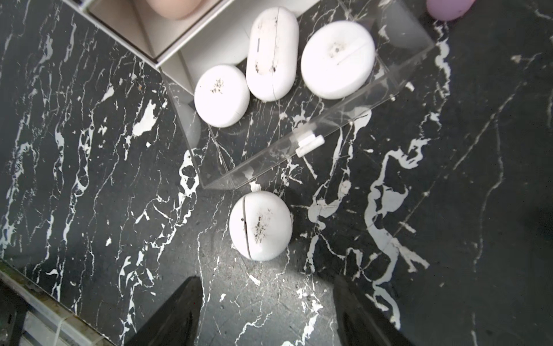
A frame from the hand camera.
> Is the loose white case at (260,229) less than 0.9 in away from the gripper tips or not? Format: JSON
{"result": false}
